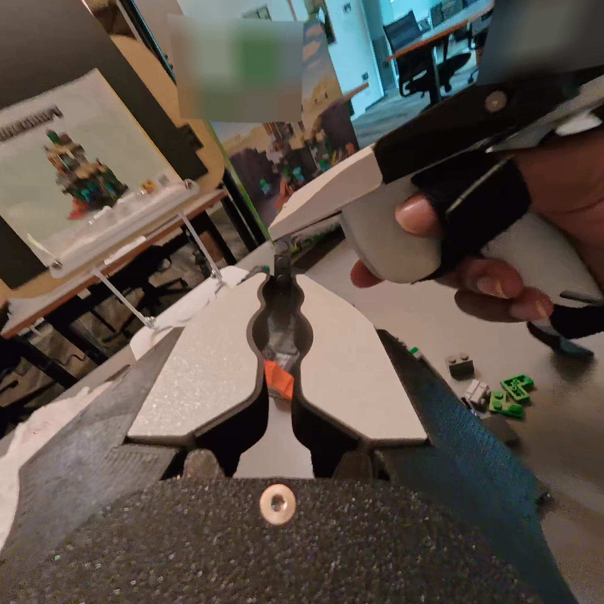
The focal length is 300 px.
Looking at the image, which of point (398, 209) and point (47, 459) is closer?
point (47, 459)

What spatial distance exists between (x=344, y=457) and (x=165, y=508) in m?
0.033

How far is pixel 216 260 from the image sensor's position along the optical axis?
2.748 m

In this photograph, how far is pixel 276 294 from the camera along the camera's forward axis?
0.134 metres

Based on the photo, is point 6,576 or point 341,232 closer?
point 6,576

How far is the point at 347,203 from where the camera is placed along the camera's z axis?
0.117 m

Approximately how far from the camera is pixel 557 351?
21.3 cm

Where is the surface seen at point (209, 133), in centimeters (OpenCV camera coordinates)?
(-13.7, -24.7, 42.3)

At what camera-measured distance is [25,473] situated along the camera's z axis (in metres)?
0.297

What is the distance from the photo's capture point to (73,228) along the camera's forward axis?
0.350 metres

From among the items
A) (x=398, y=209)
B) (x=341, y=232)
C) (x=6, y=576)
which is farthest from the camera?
(x=341, y=232)

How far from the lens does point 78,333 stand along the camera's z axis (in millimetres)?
1658

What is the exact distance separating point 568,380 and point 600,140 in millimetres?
155

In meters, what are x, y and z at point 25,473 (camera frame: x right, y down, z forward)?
(-0.294, 0.181, 0.297)

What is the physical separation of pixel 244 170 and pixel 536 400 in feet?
1.363

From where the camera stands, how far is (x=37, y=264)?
0.338 meters

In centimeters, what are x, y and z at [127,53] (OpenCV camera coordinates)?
(-23.8, -33.8, 38.5)

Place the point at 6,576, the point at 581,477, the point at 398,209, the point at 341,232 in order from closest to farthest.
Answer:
the point at 6,576 < the point at 398,209 < the point at 581,477 < the point at 341,232

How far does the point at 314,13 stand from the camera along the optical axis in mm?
4602

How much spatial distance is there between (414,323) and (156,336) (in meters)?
0.388

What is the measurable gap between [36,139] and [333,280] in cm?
40.6

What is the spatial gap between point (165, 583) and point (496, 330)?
0.264 m
